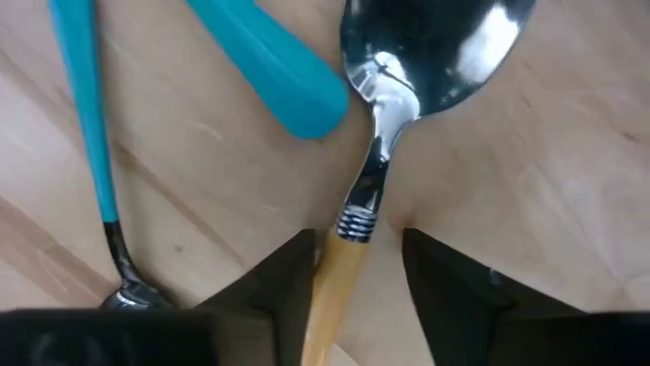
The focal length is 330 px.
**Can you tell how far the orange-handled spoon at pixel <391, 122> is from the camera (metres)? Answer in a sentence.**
From where the picture was taken, the orange-handled spoon at pixel <391, 122> is about 0.090 m away.

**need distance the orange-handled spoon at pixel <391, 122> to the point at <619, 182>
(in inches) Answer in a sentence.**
Measured in 3D, the distance from the orange-handled spoon at pixel <391, 122> to the point at <619, 182> is 2.7 in.

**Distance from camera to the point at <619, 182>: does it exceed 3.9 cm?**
Yes.

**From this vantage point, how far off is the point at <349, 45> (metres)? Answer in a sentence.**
From where the picture was taken, the point at <349, 45> is about 0.084 m away.

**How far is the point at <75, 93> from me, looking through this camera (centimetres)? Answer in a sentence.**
Seen from the camera, the point at <75, 93> lies at a depth of 9.1 cm.

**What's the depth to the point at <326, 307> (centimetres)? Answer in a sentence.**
The point at <326, 307> is at a depth of 10.5 cm.

